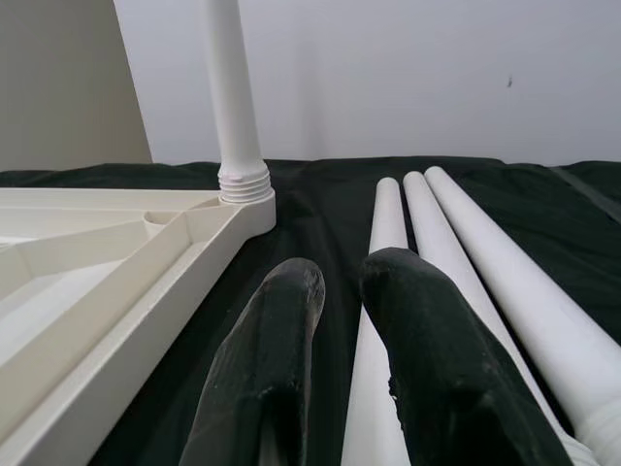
Given 0.55 metres, is pixel (100,264) nearer the camera than that? (yes/no)
=> Yes
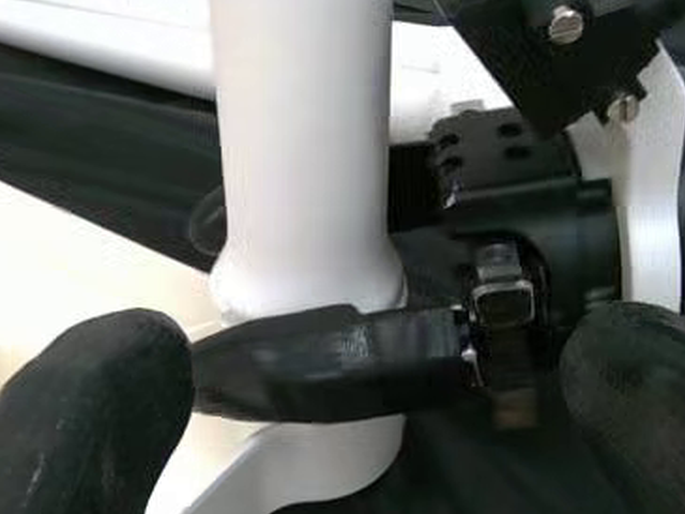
Given 0.46 metres, is pixel (226,308) nearer the camera than that? (yes/no)
=> Yes
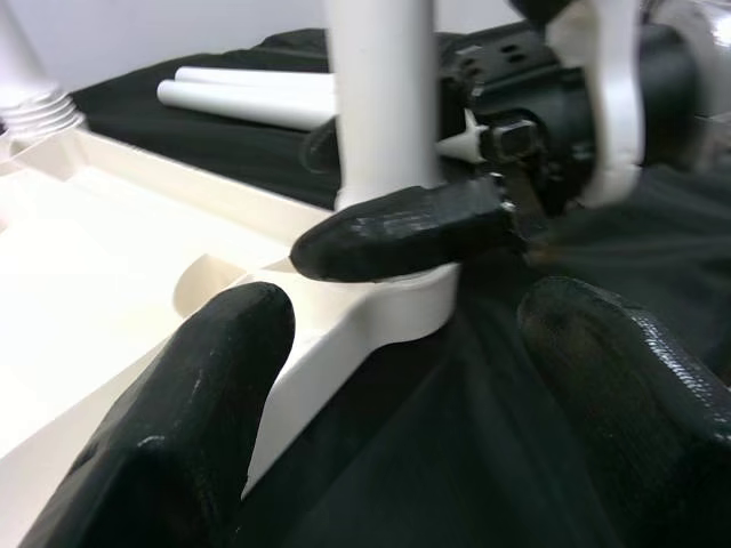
Given 0.4 metres, is pixel (264,208) nearer the camera than that? (yes/no)
=> Yes
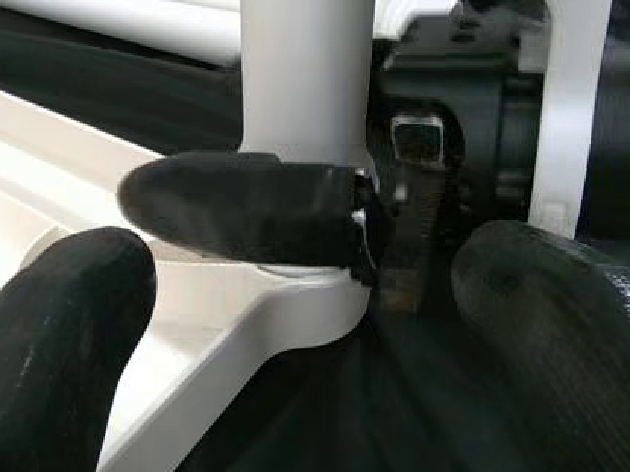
Given 0.2 metres, is pixel (512,304) nearer the camera than that? (yes/no)
=> Yes
